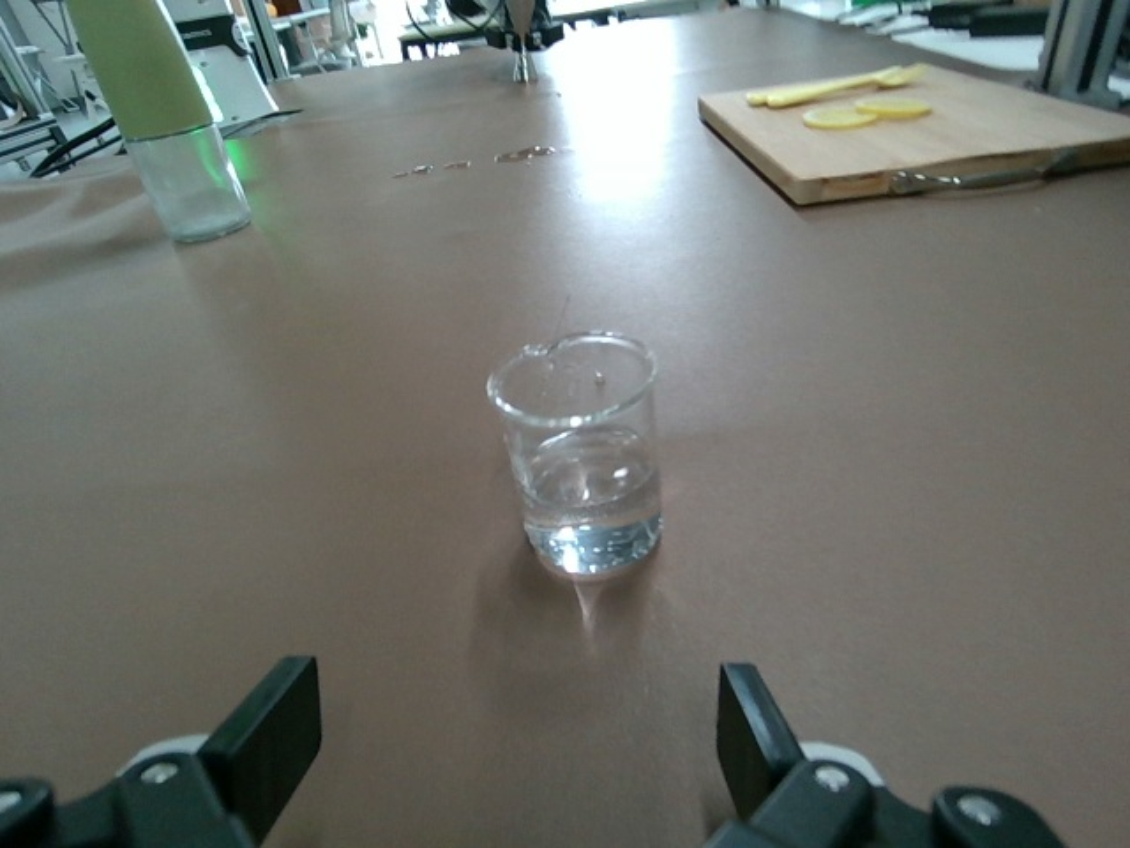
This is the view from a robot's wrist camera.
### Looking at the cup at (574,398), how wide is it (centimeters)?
4 cm

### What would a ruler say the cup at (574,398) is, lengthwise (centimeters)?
7 cm

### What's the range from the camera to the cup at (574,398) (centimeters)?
21 cm

